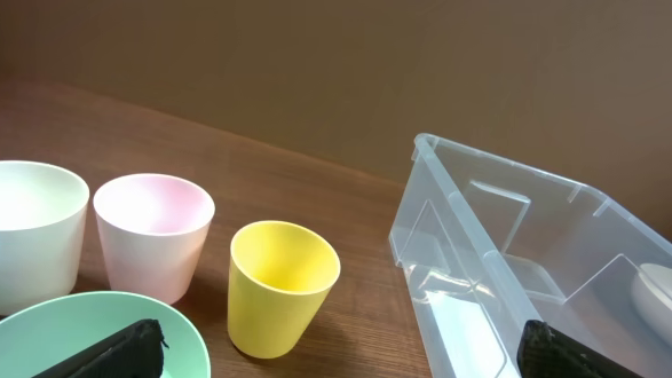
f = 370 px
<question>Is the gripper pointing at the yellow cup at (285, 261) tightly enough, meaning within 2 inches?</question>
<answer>nope</answer>
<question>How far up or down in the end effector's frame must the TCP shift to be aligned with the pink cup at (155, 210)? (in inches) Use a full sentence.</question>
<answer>For the arm to point straight at the pink cup at (155, 210), its up/down shift in gripper coordinates is 2.4 inches down.</answer>
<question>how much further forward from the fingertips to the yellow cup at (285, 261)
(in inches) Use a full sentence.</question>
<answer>Ignoring sideways offset, the yellow cup at (285, 261) is ahead of the fingertips along the tool axis by 7.1 inches.</answer>
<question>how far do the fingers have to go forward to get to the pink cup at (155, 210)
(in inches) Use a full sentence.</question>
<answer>Along the tool axis, the pink cup at (155, 210) sits beyond the tool tip by 7.6 inches.</answer>
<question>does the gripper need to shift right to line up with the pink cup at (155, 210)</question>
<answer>nope</answer>
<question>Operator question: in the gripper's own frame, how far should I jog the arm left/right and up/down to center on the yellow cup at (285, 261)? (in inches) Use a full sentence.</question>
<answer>The in-plane displacement from the gripper axis to the yellow cup at (285, 261) amounts to 1.8 inches left and 3.9 inches down.</answer>
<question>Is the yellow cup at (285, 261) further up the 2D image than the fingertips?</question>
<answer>Yep.</answer>
